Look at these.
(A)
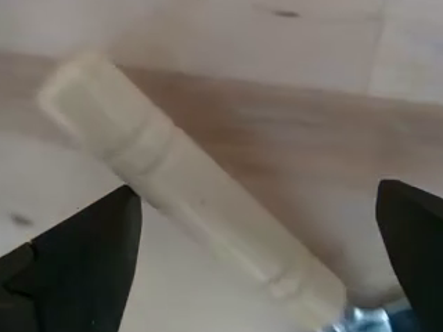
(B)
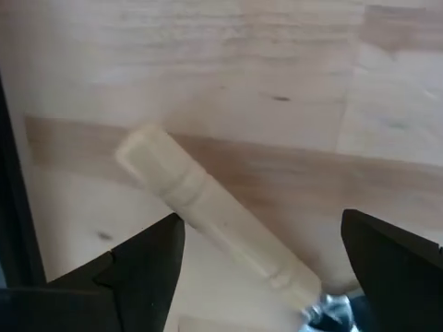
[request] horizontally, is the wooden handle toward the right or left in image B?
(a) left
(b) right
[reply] (a) left
